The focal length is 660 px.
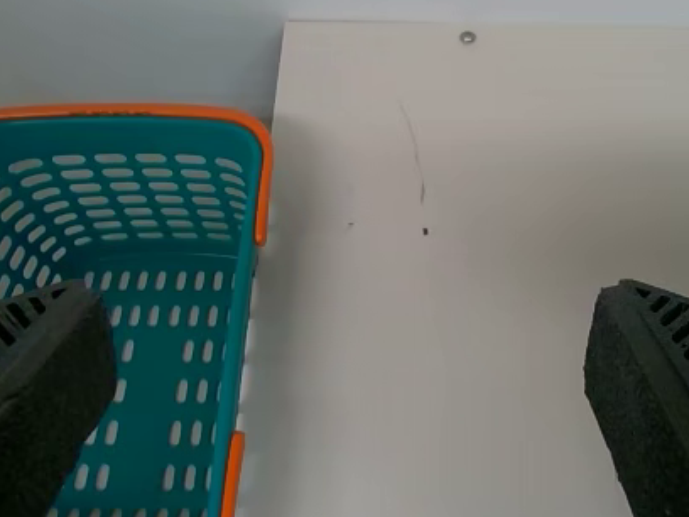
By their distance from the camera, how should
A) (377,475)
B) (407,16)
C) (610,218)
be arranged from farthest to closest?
1. (407,16)
2. (610,218)
3. (377,475)

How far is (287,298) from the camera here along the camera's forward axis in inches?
19.09

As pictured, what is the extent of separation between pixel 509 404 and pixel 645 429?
0.36 meters

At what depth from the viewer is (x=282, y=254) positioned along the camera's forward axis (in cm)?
50.2

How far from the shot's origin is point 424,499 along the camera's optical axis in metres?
0.42

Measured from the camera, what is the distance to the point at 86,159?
1.878 ft

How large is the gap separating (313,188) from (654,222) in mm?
269

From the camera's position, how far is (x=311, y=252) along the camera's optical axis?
1.644ft

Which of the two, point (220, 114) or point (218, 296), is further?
point (218, 296)

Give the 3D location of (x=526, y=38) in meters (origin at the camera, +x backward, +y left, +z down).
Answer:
(-0.587, -0.166, -0.202)

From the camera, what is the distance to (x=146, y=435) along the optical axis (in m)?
0.57

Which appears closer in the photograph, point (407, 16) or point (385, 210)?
point (385, 210)

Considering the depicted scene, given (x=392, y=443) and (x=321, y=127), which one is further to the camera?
(x=321, y=127)

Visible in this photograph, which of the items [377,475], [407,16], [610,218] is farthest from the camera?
[407,16]

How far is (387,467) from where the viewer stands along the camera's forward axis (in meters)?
0.43

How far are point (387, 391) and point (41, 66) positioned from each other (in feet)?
1.66

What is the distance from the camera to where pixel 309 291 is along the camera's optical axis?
48.7 centimetres

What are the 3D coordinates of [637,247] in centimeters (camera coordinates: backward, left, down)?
(-48.5, -22.3, -0.8)

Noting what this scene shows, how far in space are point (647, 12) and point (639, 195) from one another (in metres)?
0.20

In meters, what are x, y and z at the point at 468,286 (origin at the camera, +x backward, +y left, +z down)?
(-0.480, -0.091, 0.020)

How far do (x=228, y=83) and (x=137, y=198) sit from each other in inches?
6.53

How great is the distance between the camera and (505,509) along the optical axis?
0.41 m

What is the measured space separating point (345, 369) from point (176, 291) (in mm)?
254
